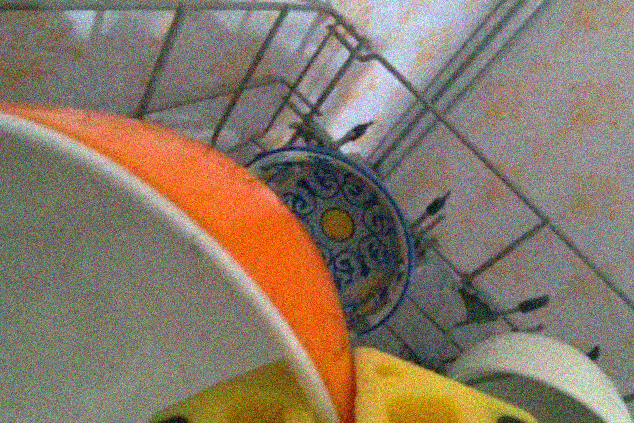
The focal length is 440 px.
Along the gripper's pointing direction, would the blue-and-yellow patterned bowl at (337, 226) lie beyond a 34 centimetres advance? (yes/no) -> no
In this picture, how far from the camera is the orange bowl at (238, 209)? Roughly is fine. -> The distance between the lens and the orange bowl at (238, 209) is 7 centimetres.
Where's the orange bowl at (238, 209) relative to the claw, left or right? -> From the hand's current position, the orange bowl at (238, 209) is to the left.
